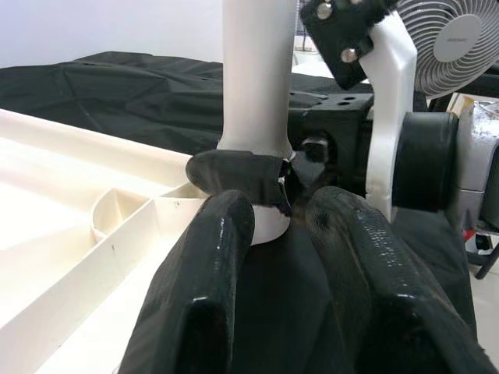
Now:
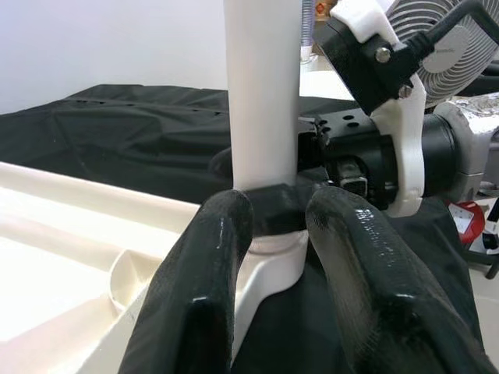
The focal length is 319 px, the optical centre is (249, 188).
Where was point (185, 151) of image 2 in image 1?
[190, 113]
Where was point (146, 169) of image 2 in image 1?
[151, 125]
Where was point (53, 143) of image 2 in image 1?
[59, 95]
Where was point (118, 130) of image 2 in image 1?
[126, 89]
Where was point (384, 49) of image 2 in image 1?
moved
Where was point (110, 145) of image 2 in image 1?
[116, 101]
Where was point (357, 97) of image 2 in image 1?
moved
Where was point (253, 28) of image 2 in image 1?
out of view
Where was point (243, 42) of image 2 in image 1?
out of view
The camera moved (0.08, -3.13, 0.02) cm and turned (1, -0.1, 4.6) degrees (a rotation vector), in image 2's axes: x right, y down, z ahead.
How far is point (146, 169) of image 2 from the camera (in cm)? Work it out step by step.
In image 1: (151, 125)
Lens distortion: small
Corrected for the turn = (151, 125) rotated by (-1, 0.1, -4.6) degrees = (147, 139)
Parallax in y = 139 − 169 = -30 px
Pixels from centre = 139 − 188 = -49 px
Depth = (focal length × move down − pixels from centre × move ahead) ÷ parallax = (319 × (-3.13) − (-49) × 0.02) ÷ (-30) = (-998.47 − (-0.98)) ÷ (-30) = -997.49 ÷ (-30) = 33.2 cm
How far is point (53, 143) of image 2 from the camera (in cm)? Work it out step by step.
In image 1: (59, 95)
Lens distortion: small
Corrected for the turn = (59, 95) rotated by (-1, 0.1, -4.6) degrees = (54, 116)
Parallax in y = 116 − 143 = -27 px
Pixels from centre = 116 − 188 = -72 px
Depth = (focal length × move down − pixels from centre × move ahead) ÷ parallax = (319 × (-3.13) − (-72) × 0.02) ÷ (-27) = (-998.47 − (-1.44)) ÷ (-27) = -997.03 ÷ (-27) = 36.9 cm
